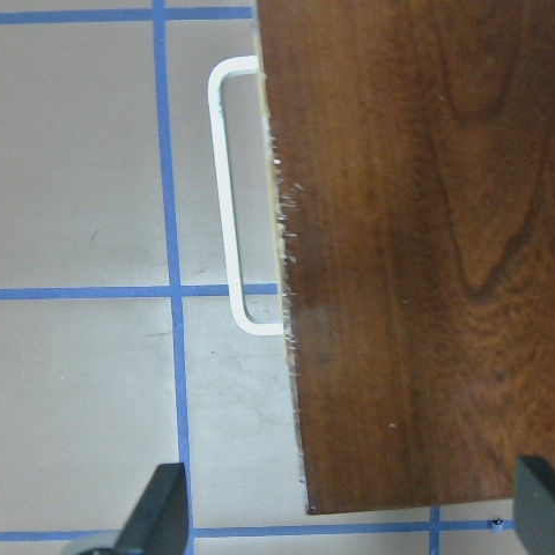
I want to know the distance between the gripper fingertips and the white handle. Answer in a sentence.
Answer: From the fingertips, the distance to the white handle comes to 15.7 inches.
